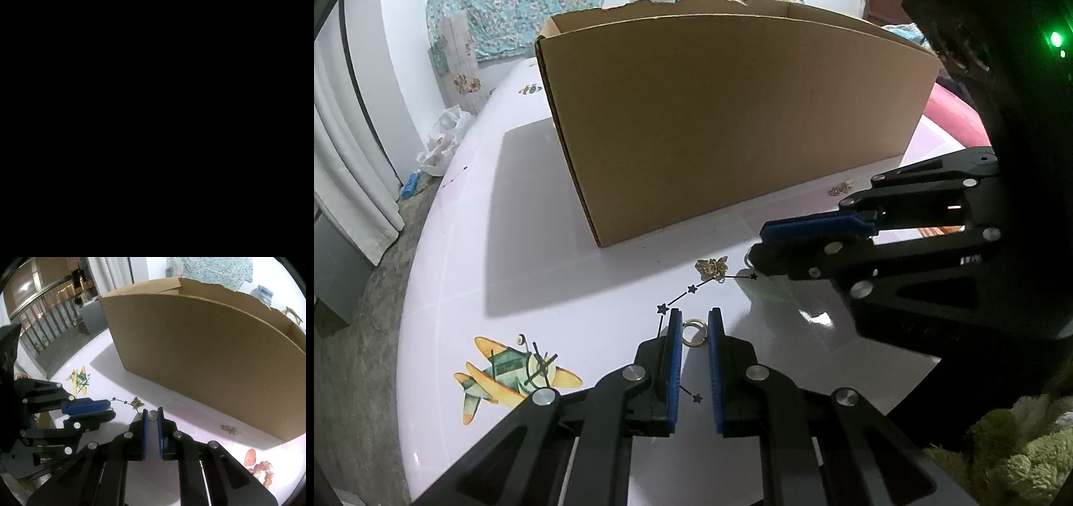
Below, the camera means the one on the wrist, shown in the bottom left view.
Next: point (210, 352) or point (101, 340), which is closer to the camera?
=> Point (210, 352).
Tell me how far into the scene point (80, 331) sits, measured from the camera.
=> Approximately 1463 mm.
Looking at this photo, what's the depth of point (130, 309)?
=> Approximately 79 mm.
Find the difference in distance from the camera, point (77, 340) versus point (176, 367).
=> Approximately 1185 mm.
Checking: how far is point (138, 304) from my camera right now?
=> Approximately 71 mm.
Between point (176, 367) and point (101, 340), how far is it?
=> Approximately 212 mm.
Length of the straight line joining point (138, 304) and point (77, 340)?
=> Approximately 1663 mm.
